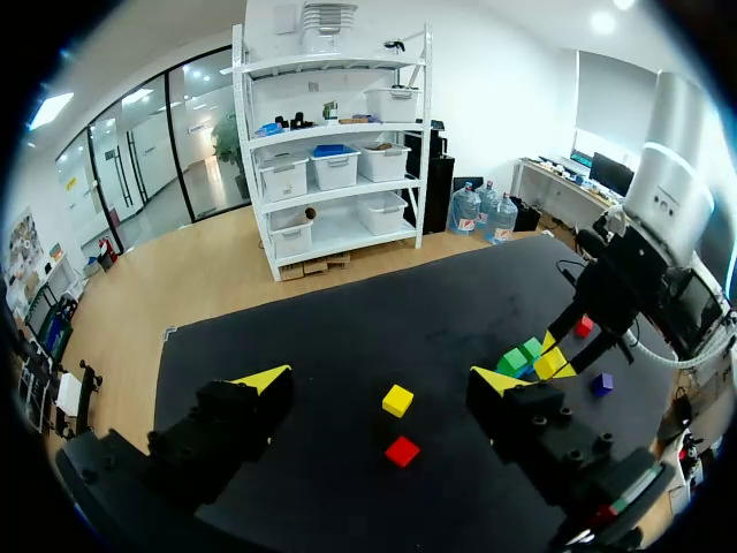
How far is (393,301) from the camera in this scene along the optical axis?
0.467 m

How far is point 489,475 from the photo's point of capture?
0.709 feet

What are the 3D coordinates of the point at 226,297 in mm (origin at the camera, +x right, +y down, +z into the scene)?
(-1122, 119, 1522)

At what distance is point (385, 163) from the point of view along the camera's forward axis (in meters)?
1.448

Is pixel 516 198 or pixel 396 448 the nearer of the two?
pixel 396 448

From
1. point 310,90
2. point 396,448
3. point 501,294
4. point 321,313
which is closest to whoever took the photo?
point 396,448

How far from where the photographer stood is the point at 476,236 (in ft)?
6.989

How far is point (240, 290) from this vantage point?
1577mm

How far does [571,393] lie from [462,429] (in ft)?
0.708

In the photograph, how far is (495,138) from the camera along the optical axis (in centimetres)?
193.6

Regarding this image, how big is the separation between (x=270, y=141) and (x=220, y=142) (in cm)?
184.7

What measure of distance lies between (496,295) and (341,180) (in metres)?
1.237

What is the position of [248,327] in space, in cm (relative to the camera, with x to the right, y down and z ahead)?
(-24.9, 8.8, 40.6)

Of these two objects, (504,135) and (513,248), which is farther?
(504,135)

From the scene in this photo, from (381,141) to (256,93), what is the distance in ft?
3.507

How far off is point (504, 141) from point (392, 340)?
257.2 cm

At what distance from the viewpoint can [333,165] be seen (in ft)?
4.308

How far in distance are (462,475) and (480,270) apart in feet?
1.459

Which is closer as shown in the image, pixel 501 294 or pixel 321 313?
pixel 321 313

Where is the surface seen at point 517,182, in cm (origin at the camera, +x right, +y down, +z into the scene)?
(157.9, -113.0, 227.9)

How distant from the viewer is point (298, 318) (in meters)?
0.430

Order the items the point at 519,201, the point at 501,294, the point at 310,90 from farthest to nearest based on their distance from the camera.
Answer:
1. the point at 519,201
2. the point at 310,90
3. the point at 501,294

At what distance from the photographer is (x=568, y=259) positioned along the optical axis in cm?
60.2
